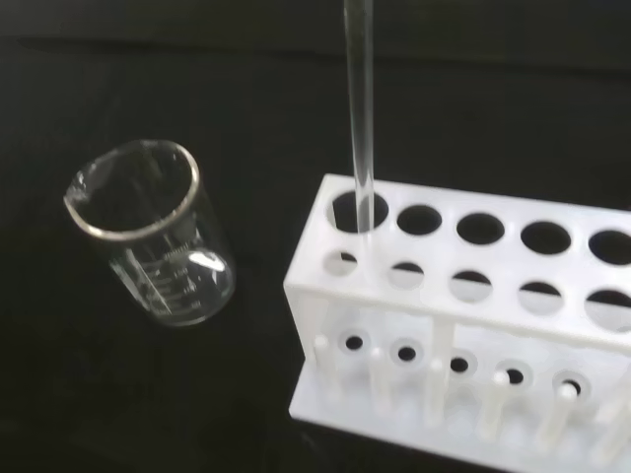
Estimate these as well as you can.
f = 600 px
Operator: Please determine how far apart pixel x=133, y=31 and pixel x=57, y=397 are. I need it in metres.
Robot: 0.362 m
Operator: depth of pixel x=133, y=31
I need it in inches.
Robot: 22.5 in
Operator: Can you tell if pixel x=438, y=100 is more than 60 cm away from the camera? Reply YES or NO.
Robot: NO
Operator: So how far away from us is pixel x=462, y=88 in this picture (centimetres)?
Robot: 46.7 cm
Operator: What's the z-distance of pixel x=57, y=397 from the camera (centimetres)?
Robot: 35.2 cm
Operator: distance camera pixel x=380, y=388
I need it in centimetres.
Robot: 29.8 cm
